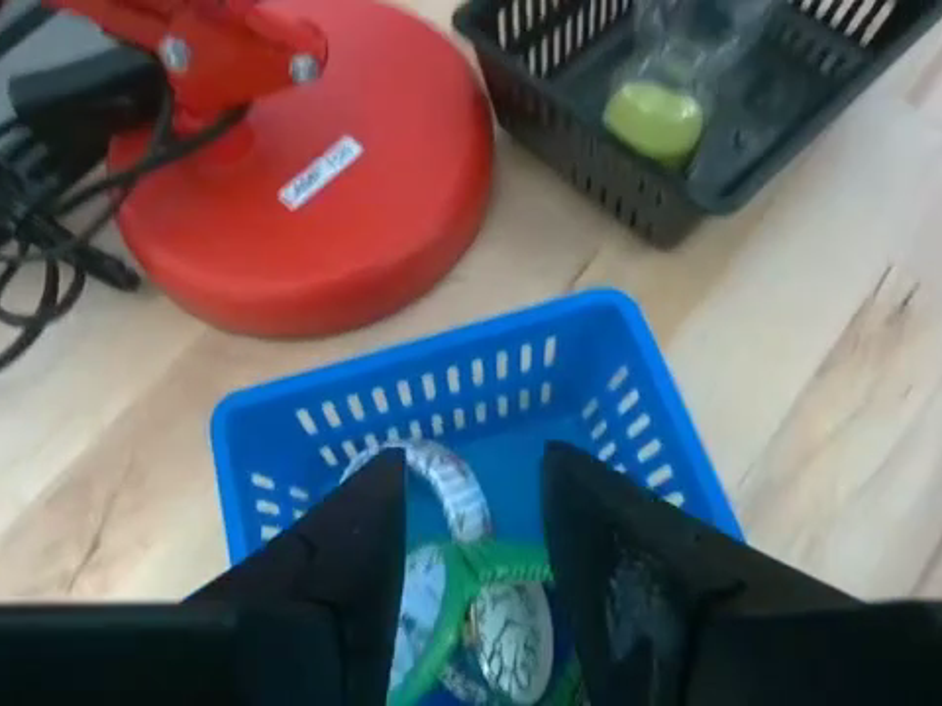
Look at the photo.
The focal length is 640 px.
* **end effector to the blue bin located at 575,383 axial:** 8.3 cm
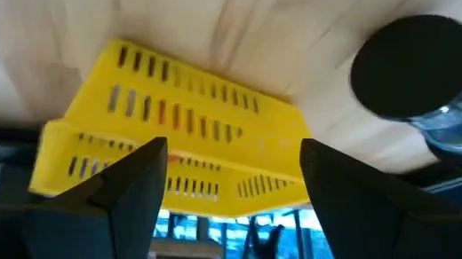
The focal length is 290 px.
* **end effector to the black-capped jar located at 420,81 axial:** 1.2 cm
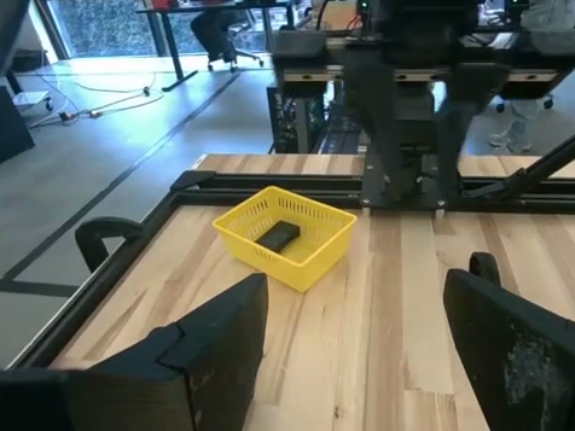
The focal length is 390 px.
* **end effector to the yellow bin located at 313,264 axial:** 30.0 cm
